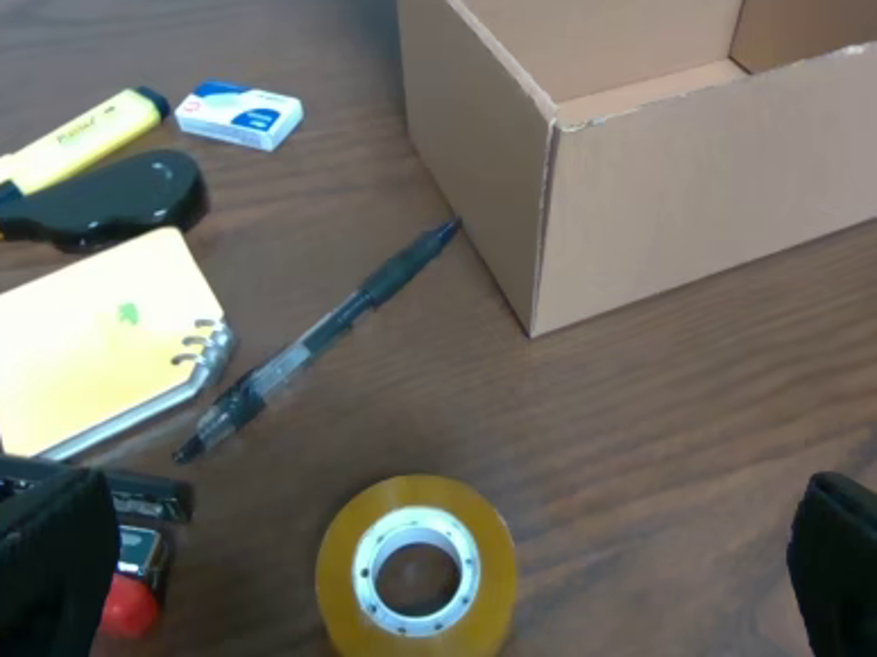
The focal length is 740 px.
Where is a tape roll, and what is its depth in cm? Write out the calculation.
Position in the image: (409, 510)
Edges: (318, 566), (515, 566)
Span in pixels = 515 − 318 = 197 px
Real span ≈ 5.4 cm
Distance from the camera = focal length × real span ÷ span in pixels = 740 × 5.4 ÷ 197 = 20.3 cm
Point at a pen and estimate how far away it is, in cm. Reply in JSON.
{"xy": [248, 395], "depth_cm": 25.4}
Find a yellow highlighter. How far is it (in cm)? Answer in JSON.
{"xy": [132, 112], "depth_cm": 36.0}
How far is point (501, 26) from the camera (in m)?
0.337
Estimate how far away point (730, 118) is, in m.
0.230
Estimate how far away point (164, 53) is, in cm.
42.3
